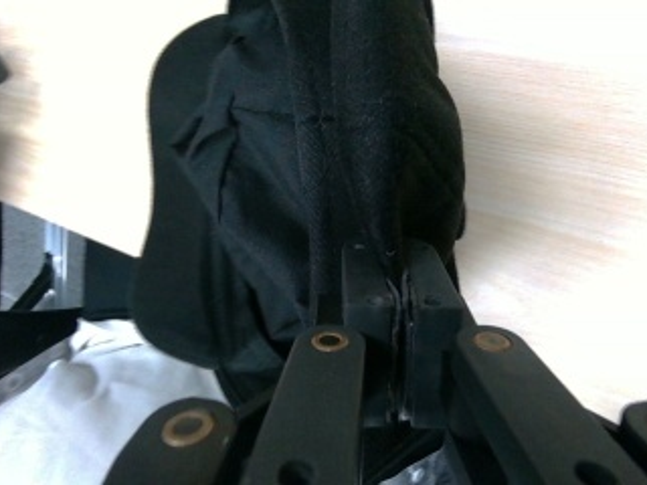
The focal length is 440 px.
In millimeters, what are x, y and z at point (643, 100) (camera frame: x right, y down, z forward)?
(156, -69, 205)

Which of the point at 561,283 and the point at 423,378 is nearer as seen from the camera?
the point at 423,378

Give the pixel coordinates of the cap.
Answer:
(322, 172)

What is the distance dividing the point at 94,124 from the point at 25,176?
0.118 meters

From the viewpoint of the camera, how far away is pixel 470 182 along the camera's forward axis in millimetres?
252

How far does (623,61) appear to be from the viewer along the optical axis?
0.674 feet

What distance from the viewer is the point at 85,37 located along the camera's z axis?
0.368m

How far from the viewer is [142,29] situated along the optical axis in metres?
0.340

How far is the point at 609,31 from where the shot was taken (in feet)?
0.673

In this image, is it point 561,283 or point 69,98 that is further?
point 69,98

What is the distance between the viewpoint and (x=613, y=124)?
0.699 feet

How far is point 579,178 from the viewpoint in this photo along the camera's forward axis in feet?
0.739

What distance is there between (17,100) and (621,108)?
491 mm

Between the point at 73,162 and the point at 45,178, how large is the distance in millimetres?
46

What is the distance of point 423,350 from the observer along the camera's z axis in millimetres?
80

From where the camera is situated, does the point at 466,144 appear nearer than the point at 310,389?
No

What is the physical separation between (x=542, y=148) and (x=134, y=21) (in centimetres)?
30.9

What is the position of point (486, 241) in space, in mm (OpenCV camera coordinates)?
(96, -1, 254)
